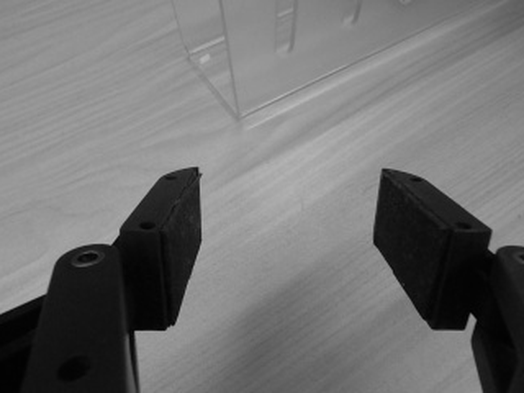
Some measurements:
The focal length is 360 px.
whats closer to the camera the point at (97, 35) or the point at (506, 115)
point at (506, 115)

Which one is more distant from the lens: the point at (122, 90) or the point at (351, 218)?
point at (122, 90)

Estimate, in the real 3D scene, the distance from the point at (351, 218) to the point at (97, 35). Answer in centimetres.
20

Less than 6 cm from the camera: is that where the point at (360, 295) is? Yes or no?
No

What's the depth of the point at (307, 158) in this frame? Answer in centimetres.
17

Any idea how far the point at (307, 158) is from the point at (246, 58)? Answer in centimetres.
5

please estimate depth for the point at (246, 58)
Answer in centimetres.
16

